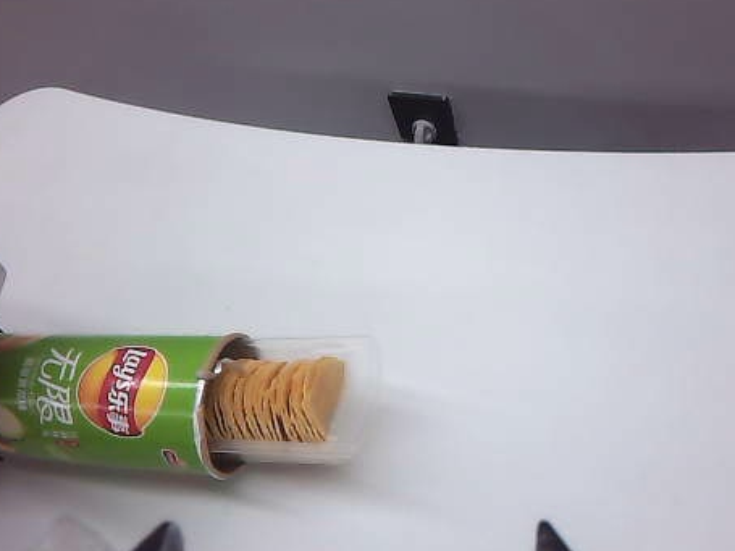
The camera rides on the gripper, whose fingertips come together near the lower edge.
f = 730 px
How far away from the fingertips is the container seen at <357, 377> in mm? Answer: 310 mm
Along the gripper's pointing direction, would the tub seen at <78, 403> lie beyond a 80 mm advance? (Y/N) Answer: Y
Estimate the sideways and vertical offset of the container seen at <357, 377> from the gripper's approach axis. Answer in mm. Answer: 33 mm to the left, 191 mm down
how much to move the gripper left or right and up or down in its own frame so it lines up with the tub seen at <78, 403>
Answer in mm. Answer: 153 mm to the left, 155 mm down
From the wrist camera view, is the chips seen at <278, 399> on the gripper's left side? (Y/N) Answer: Y
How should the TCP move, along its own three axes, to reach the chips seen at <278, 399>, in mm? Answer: 60 mm to the left, 149 mm down, 181 mm forward
